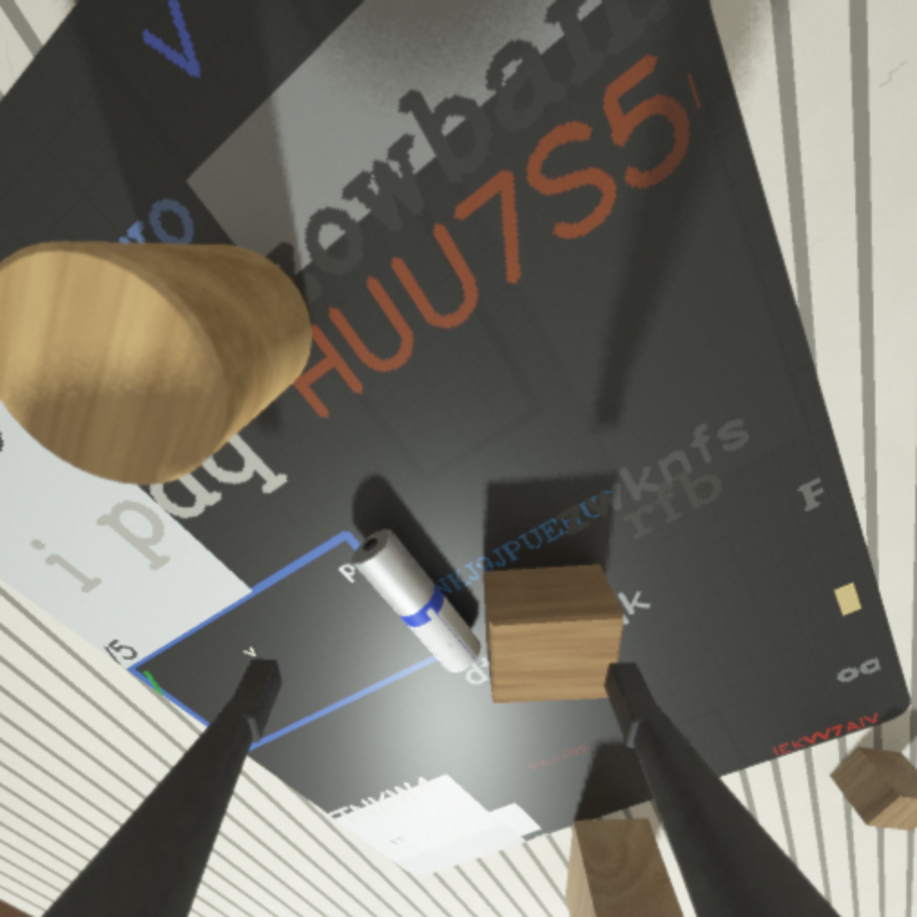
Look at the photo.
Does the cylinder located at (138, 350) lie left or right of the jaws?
left
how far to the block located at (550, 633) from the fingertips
4.2 centimetres
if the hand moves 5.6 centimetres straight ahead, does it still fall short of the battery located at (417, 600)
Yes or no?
no
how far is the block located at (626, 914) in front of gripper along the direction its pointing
1.0 centimetres
